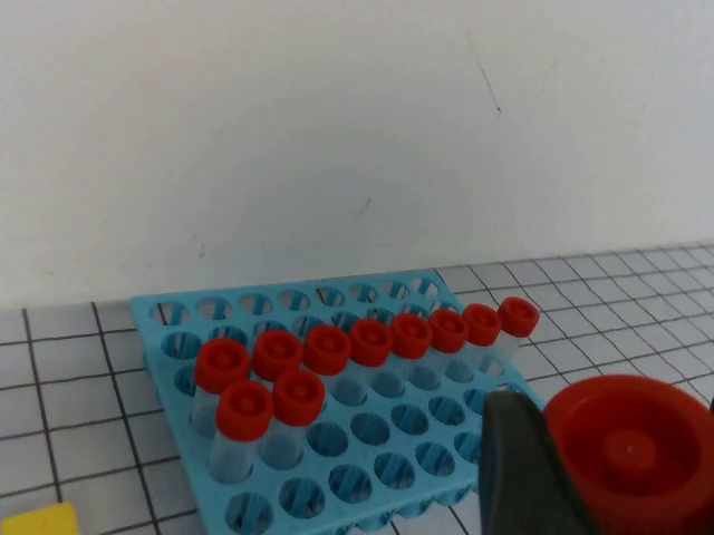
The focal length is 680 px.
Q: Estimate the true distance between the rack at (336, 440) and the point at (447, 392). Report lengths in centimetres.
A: 9.4 cm.
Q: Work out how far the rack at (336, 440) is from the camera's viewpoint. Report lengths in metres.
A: 0.436 m.
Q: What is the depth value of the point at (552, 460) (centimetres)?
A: 9.0 cm.
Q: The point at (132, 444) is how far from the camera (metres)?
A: 0.473 m.
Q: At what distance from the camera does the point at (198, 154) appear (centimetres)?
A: 52.0 cm.
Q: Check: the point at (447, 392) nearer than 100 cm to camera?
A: Yes.
